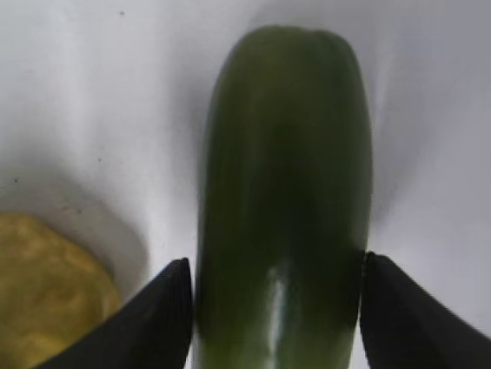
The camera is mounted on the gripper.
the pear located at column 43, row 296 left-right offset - Left 5.8 cm
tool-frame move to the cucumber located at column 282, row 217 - Right 0.1 cm, up 2.8 cm and back 1.3 cm
